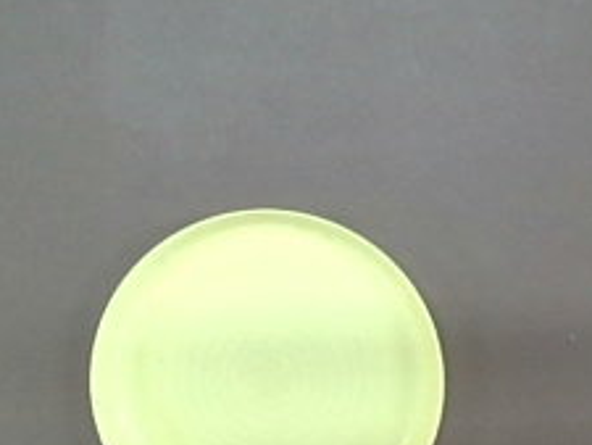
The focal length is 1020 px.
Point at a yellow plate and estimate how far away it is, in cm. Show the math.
Location: (264, 372)
Edges: (90, 383), (443, 383)
Apparent span = 443 - 90 = 353 px
Real span ≈ 18.6 cm
Distance from the camera = focal length * real span / apparent span = 1020 * 18.6 / 353 = 53.7 cm
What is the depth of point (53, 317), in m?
0.545
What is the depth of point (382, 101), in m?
0.534
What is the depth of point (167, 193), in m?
0.538
